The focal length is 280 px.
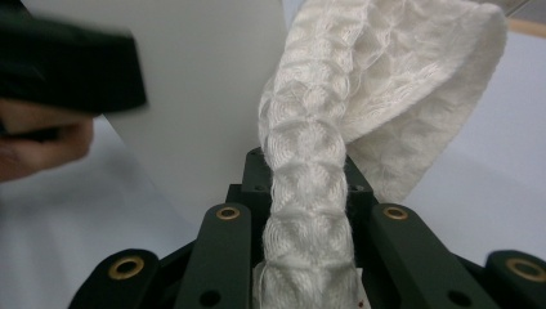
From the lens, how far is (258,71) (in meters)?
0.115

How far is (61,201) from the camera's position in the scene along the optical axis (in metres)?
0.210

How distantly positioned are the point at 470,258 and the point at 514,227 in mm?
37

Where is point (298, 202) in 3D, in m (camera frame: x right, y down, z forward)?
(0.006, 0.012, 0.071)

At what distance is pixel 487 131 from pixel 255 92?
0.189 m

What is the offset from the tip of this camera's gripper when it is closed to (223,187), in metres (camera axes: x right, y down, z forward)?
(-0.034, 0.011, 0.033)

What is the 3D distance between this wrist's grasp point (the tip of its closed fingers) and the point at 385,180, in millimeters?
57

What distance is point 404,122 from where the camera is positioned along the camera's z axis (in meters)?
0.124

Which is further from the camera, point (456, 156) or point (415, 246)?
point (456, 156)

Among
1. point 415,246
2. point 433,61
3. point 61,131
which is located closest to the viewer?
point 415,246

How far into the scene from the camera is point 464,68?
4.16 inches

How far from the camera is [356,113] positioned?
0.353 ft

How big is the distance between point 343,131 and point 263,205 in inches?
1.64

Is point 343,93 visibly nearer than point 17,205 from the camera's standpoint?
Yes

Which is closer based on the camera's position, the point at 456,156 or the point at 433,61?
the point at 433,61

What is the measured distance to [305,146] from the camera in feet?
0.253

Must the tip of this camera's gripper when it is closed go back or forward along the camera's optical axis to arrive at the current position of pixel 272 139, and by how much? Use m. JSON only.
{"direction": "back", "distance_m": 0.030}

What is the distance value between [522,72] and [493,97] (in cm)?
5.1

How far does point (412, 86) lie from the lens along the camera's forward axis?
4.09 inches

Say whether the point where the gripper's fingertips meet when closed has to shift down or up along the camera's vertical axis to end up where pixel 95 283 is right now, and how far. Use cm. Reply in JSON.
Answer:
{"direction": "down", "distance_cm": 1.8}

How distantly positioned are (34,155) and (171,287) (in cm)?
13.7

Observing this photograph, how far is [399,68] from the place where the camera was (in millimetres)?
109

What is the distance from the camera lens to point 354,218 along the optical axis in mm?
81

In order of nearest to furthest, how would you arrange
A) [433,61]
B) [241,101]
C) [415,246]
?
[415,246] < [433,61] < [241,101]

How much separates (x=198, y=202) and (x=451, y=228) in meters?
0.145

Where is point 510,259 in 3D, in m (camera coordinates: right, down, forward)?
(0.050, 0.022, 0.058)

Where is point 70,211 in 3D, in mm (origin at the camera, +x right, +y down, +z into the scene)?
(-147, 42, 202)
